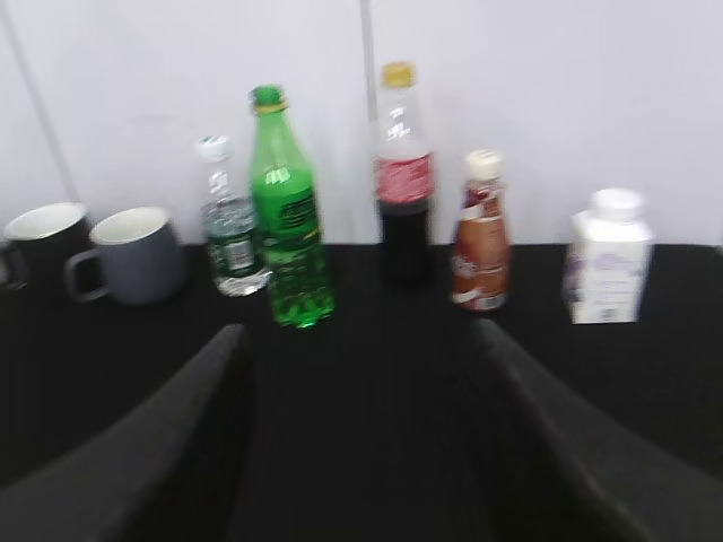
- If you measured straight from the spot at pixel column 257, row 465 to the spot at pixel column 277, row 482 with a ruler, what would you get?
- 23 mm.
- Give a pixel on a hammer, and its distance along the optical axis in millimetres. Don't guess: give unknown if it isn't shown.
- unknown
- The spot at pixel column 306, row 58 — depth?
- 569 mm.
- How far off is the white carton from whoever took this picture? Don't guess: give unknown if it isn't shown.
- 470 mm.
